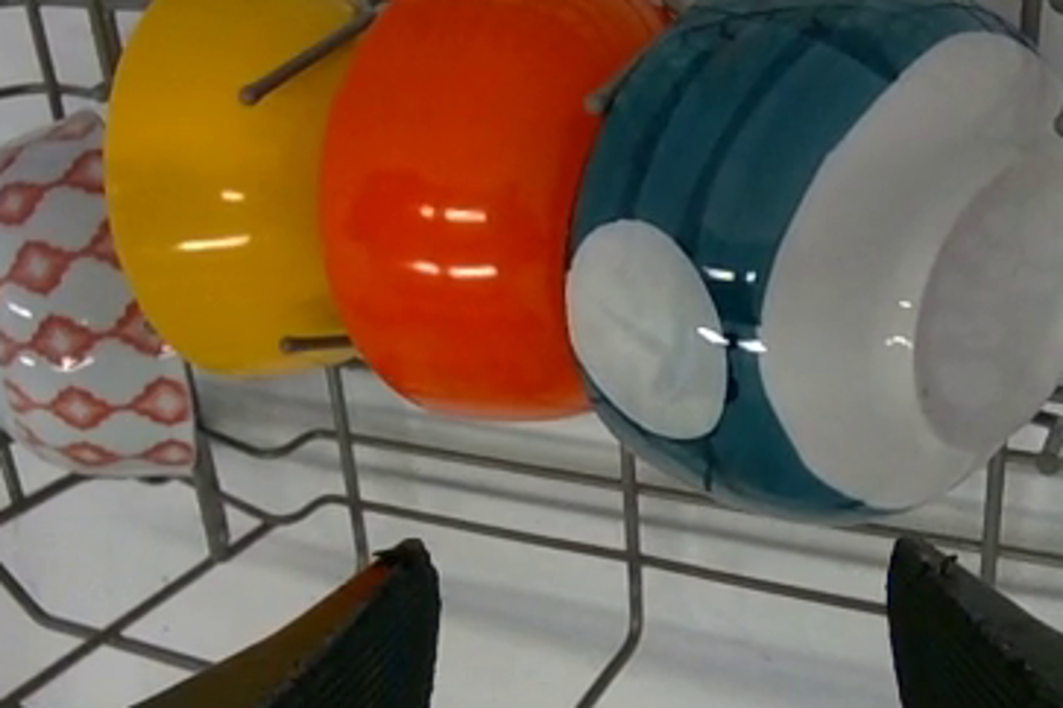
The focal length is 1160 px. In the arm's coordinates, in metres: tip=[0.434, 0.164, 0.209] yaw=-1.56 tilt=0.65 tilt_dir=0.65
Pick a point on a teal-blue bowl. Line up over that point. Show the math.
Teal-blue bowl: at (830, 244)
Spot straight below the gripper: (799, 394)
Offset right in the image ≈ 0.003 m
Offset up in the image ≈ 0.025 m
Image right, in the arm's axes = (cos(yaw), sin(yaw)) = (cos(-1.56), sin(-1.56)) = (0.011, -1.000)
Image up, in the arm's axes = (-sin(yaw), cos(yaw)) = (1.000, 0.011)
Move = offset right × image right + offset up × image up = 0.003 × (0.011, -1.000) + 0.025 × (1.000, 0.011) = (0.025, -0.003) m
New position = tip + move = (0.434, 0.164) + (0.025, -0.003) = (0.459, 0.161) m
Distance to move = √(0.025² + (-0.003)²) = 0.025 m
Lined up to begin with (within 0.02 m)? 0.025 ≥ 0.02, so no
